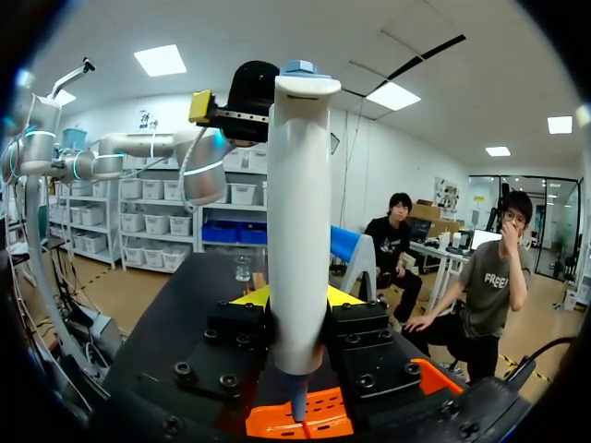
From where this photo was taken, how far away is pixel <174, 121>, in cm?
220.1 cm.

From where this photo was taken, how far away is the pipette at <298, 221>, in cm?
7.3 cm.

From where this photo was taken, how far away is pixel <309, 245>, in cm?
7.5 cm.

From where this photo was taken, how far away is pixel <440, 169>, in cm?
363.2 cm.

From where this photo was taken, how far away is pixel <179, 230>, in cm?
202.0 cm.

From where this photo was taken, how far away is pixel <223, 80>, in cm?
203.1 cm.

